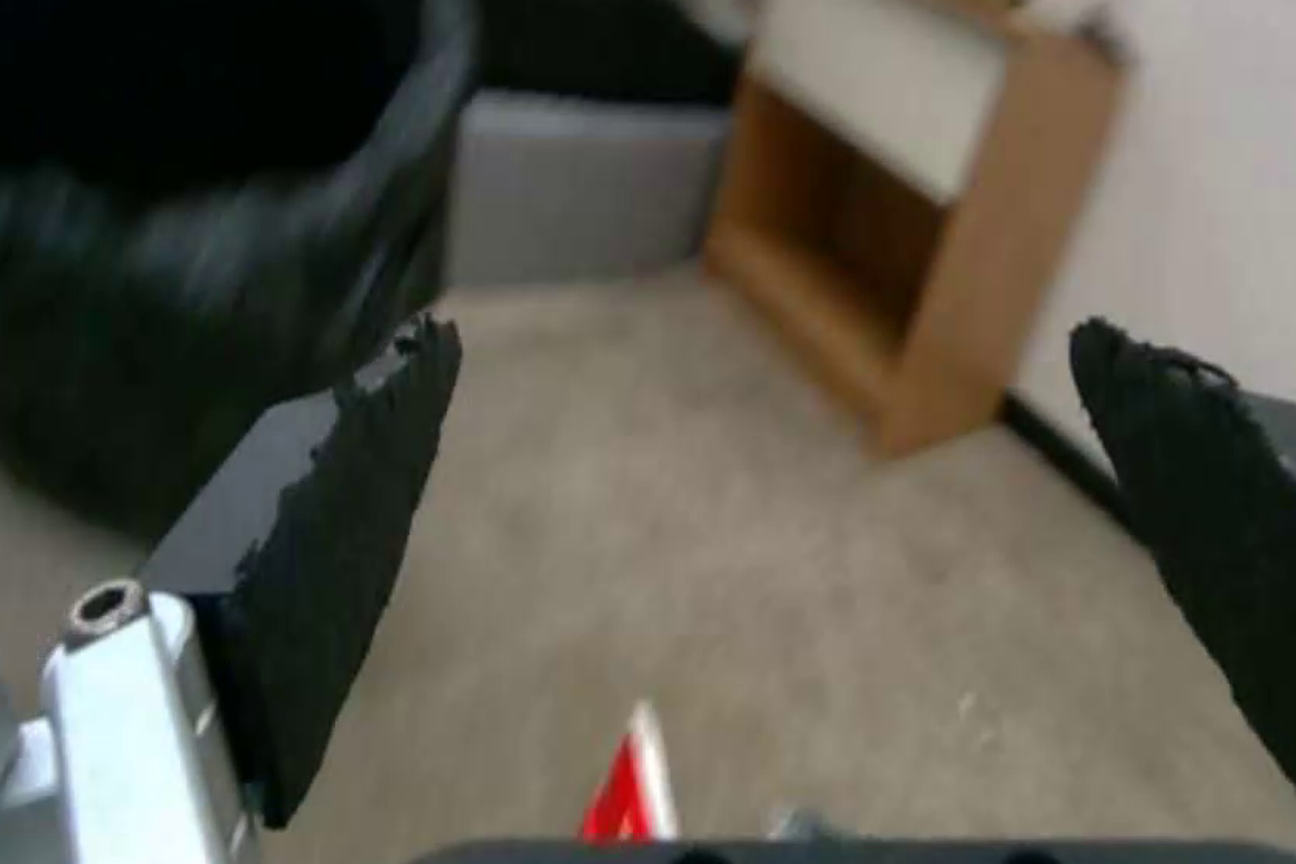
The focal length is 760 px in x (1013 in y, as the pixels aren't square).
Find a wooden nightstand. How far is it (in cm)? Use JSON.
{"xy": [918, 145], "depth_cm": 90.0}
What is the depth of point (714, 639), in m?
0.69
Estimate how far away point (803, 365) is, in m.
1.08
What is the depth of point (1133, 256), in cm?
103.7
